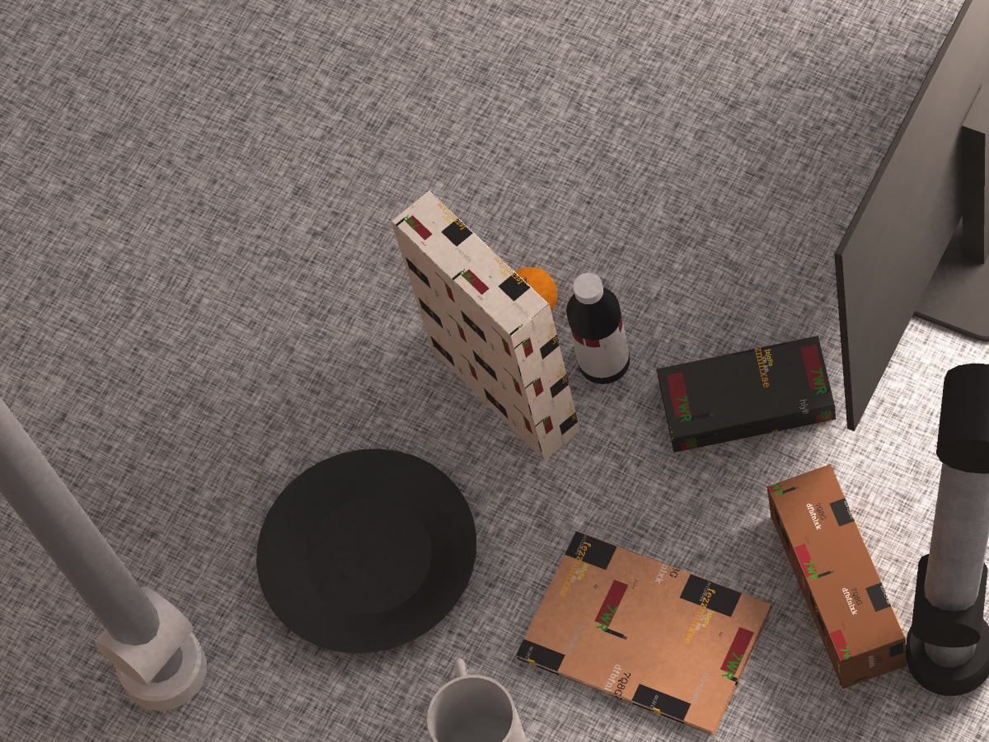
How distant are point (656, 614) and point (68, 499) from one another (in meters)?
0.639

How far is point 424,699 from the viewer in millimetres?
3304

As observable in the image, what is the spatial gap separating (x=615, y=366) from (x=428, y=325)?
0.204 m

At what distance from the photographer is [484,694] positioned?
3227 millimetres

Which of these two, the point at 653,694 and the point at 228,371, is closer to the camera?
the point at 653,694

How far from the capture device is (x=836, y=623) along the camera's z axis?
320.3 centimetres

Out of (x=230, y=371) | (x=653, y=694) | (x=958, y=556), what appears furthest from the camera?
(x=230, y=371)

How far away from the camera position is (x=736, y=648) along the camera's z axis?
3.273m

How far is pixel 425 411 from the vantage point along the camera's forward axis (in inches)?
136.05

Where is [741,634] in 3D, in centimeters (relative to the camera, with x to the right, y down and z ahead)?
(25.2, 26.9, 327.9)

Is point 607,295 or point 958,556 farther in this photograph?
point 607,295

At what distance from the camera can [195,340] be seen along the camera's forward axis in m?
3.533

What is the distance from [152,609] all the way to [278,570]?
0.621 ft

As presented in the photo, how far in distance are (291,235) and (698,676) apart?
707 millimetres

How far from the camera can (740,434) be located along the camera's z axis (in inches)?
133.11

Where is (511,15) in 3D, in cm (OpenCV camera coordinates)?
(1.9, -40.7, 367.4)

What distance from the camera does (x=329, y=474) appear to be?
3.419 meters
